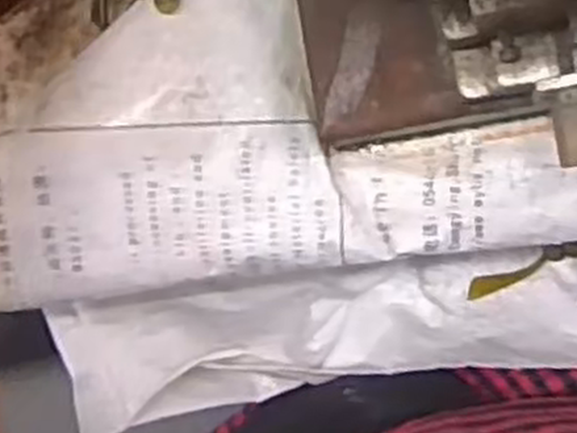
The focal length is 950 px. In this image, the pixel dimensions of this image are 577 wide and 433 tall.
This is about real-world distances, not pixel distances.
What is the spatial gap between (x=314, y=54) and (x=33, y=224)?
15.7cm

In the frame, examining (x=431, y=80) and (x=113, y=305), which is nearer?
(x=431, y=80)

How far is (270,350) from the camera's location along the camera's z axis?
0.511 meters

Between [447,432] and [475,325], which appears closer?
[447,432]

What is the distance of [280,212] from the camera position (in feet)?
1.451

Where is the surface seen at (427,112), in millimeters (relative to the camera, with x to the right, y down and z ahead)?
(59, -44, 397)

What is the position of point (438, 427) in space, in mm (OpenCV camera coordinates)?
(64, 89, 405)

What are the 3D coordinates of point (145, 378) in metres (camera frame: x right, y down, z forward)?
(-0.072, 0.082, 0.508)

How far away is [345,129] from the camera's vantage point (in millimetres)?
405

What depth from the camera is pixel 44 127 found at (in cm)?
45.3

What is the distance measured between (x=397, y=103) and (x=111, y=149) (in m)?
0.136

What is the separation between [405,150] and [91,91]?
0.481ft

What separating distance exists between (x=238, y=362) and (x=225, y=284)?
7.2cm

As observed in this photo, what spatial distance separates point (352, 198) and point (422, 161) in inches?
1.45

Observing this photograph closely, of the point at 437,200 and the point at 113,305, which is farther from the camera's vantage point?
the point at 113,305

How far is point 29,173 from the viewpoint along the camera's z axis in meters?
0.458

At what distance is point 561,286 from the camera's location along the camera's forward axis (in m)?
0.529

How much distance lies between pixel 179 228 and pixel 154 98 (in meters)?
0.061

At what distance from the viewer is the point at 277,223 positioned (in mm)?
444

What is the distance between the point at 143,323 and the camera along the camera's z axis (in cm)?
53.4

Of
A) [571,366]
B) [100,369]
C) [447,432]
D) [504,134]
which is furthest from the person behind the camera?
[100,369]

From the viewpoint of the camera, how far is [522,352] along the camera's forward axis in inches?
19.61

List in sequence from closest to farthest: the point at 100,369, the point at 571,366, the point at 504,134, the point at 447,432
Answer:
the point at 447,432, the point at 504,134, the point at 571,366, the point at 100,369
